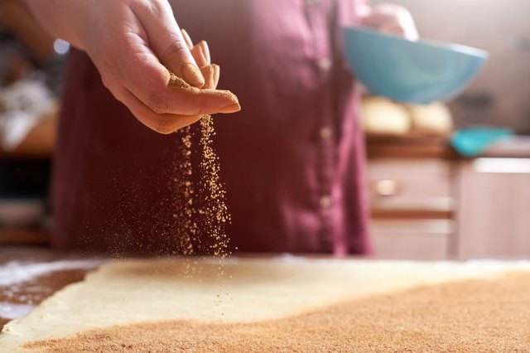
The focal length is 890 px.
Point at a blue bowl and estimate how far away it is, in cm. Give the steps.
Location: (410, 65)
Endpoints: (345, 55), (473, 75)
Size in pixels = √((473 - 345)² + (75 - 55)²) = 130 px
Real size ≈ 15.0 cm
Depth = focal length · real size / size in pixels = 890 · 15.0 / 130 = 102.7 cm
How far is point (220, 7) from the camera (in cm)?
107.4
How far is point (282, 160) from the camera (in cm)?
115.3
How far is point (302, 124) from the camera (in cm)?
116.7
